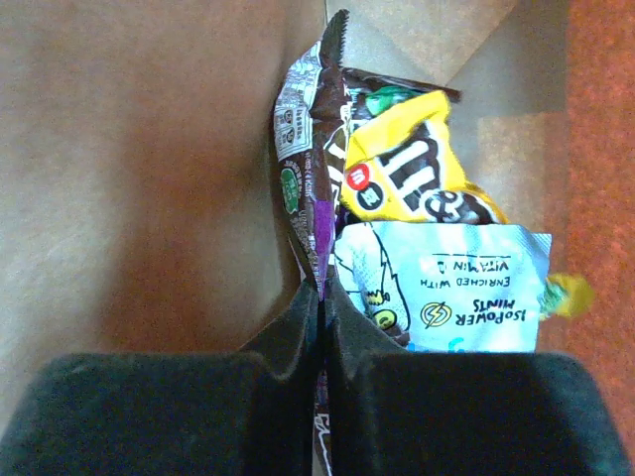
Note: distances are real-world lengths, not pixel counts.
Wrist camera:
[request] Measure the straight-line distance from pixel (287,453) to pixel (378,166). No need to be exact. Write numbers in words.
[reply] one hundred twenty-five millimetres
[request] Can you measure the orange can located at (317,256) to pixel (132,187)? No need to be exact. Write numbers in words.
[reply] not in view
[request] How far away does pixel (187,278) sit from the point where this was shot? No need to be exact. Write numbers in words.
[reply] one hundred fifty-three millimetres
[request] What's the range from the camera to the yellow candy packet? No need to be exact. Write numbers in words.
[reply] one hundred sixty-five millimetres
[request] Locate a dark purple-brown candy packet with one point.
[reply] (310,159)
